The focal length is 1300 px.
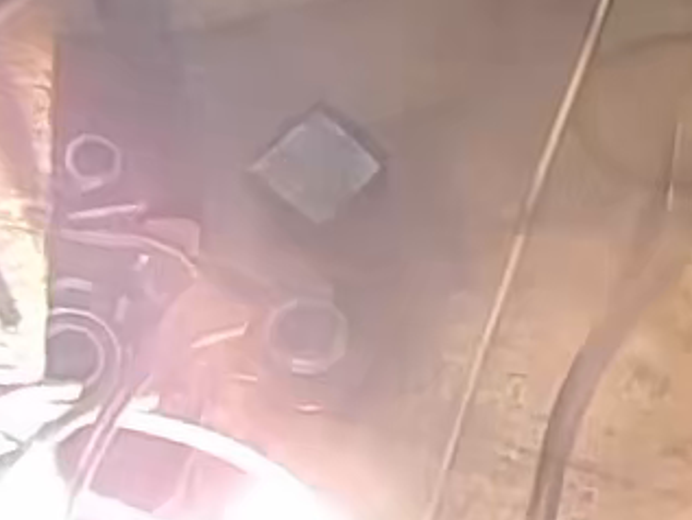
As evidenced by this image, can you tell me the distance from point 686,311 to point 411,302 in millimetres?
274

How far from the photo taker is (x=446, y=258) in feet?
4.346

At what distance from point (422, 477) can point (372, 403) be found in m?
0.085

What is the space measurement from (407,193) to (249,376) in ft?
0.831

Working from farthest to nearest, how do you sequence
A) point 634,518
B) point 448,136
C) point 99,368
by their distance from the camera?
point 448,136 > point 634,518 > point 99,368

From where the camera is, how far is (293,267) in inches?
50.98

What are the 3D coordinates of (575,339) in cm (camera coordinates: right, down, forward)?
(22.6, 7.8, 129.7)

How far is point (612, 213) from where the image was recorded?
4.395ft

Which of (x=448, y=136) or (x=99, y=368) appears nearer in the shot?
(x=99, y=368)

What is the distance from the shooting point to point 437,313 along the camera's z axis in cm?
131.1

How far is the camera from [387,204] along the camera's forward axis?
133.5 cm

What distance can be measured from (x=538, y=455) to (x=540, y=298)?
0.153m

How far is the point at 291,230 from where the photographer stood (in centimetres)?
130.4

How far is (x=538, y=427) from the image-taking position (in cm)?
127.9

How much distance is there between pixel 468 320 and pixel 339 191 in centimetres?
18.3

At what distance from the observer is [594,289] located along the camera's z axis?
1314 mm

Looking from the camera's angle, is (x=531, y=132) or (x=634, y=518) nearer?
(x=634, y=518)

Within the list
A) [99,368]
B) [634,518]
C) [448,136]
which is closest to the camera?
[99,368]

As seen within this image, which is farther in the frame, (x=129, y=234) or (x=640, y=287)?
(x=640, y=287)

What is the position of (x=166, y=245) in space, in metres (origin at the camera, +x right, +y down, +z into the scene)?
(-0.164, -0.013, 1.191)

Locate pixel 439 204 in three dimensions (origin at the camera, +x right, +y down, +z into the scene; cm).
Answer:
(9.7, -5.8, 134.3)

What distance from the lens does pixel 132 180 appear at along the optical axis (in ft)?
4.339

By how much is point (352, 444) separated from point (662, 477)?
297 mm
